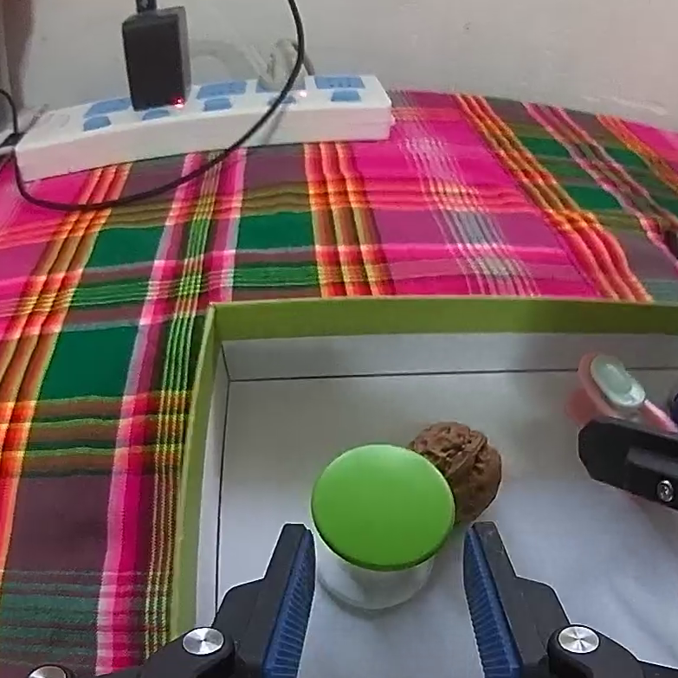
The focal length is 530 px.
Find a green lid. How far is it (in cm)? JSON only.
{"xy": [383, 518], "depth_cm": 11.8}
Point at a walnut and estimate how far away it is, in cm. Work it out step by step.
Pixel: (462, 464)
Edges: (437, 422), (488, 506)
Size in the image = sqrt((488 - 437)^2 + (506 - 422)^2) = 98 px
Actual size: about 2.7 cm
Depth = focal length * actual size / size in the image = 530 * 2.7 / 98 = 14.6 cm
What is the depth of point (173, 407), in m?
0.17
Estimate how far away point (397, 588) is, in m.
0.13
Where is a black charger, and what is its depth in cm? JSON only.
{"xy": [158, 58], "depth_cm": 25.9}
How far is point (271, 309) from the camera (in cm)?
15.6
